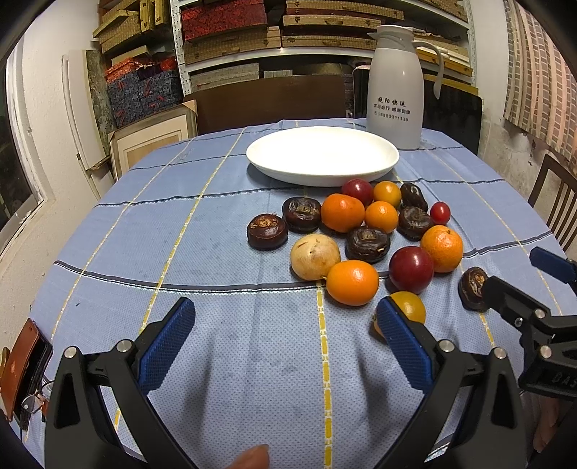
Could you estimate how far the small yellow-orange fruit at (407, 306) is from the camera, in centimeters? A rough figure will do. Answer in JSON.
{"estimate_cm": 13}

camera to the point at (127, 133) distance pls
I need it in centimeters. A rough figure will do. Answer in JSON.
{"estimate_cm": 100}

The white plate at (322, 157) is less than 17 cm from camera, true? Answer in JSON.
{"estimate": false}

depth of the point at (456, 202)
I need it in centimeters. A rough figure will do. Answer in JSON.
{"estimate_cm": 26}

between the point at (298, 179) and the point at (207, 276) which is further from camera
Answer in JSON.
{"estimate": "point at (298, 179)"}

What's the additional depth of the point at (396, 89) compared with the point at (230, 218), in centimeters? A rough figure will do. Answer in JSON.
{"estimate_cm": 7}

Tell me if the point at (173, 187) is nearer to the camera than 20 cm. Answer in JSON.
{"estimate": false}

